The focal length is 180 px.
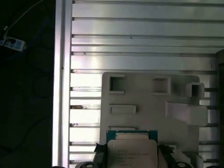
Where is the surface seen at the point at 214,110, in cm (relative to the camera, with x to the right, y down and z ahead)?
(23.3, 5.9, 38.4)

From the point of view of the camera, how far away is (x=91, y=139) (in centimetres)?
38.8

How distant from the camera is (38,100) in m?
1.21

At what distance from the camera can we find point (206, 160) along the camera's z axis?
38.0 cm

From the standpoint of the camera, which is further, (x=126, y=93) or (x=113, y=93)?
(x=126, y=93)

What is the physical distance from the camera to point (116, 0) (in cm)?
40.5

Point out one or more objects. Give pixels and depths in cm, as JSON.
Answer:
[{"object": "grey moulded holder", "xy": [148, 95], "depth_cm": 38.3}]

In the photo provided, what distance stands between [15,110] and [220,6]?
1271mm

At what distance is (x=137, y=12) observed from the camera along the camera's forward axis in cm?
40.2

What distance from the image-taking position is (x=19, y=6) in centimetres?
125.4

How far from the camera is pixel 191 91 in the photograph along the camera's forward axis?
34.4 centimetres

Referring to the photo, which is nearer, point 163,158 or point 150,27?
point 163,158

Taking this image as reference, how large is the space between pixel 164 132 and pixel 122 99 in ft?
0.39

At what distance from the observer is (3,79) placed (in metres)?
1.22

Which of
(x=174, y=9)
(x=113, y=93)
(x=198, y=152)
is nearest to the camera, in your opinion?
(x=113, y=93)

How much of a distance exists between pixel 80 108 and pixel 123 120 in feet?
0.32

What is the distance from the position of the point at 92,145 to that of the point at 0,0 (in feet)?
4.42

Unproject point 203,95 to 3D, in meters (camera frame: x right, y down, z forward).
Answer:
(0.183, 0.023, 0.343)
